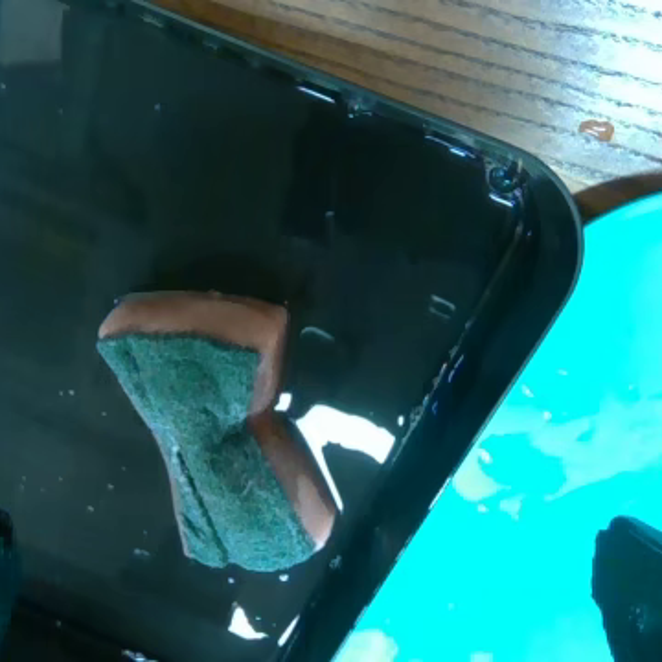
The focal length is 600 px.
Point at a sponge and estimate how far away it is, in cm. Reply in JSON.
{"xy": [188, 346], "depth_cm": 16.7}
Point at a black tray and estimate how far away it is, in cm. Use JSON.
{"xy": [124, 157], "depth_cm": 17.5}
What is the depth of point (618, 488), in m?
0.187
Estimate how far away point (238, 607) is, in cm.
24.6
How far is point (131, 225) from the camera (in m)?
0.183
